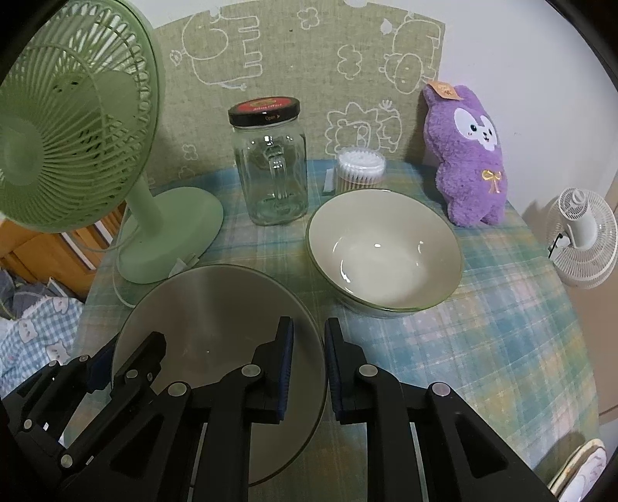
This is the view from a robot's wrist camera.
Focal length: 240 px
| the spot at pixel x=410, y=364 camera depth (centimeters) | 18 |
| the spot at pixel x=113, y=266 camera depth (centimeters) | 25 |
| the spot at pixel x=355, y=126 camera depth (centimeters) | 32 |
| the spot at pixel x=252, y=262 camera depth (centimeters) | 25 |
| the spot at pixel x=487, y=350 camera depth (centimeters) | 17 |
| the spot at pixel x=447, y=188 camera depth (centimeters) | 27 |
